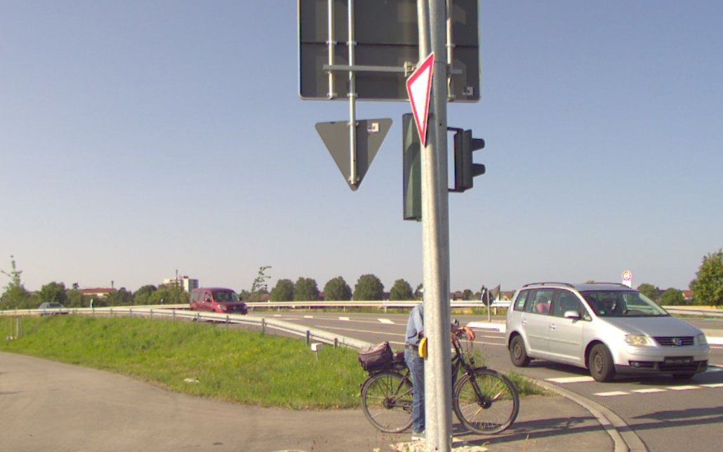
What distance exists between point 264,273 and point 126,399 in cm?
5177

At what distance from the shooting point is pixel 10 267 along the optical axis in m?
50.9

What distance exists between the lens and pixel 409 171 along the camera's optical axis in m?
7.59

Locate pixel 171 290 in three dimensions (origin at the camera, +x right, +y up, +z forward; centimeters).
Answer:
(-2062, -669, 7372)

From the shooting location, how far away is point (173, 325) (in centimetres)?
3188

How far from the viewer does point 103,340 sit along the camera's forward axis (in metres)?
35.6

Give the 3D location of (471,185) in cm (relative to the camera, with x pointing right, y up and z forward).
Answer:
(112, 40, 740)

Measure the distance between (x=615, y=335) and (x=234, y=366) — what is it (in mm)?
10994

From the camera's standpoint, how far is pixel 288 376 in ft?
45.6

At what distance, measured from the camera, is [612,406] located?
9.08 metres

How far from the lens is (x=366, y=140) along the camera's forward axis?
7.51m

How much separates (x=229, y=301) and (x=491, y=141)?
29.3 metres

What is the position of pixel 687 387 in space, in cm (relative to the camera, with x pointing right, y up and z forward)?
(491, -236, 1090)

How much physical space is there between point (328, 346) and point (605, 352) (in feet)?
27.3

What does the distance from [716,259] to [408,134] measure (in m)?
45.2

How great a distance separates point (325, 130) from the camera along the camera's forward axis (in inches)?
299

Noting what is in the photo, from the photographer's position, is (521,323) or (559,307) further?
(521,323)

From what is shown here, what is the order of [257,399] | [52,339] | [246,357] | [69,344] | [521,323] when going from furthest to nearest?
1. [52,339]
2. [69,344]
3. [246,357]
4. [521,323]
5. [257,399]

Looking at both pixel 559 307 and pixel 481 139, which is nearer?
pixel 481 139

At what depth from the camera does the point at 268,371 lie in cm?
1508

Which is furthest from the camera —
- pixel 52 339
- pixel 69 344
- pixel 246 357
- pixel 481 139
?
pixel 52 339

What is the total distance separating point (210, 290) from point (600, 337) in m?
27.1

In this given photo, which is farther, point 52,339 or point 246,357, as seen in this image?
point 52,339
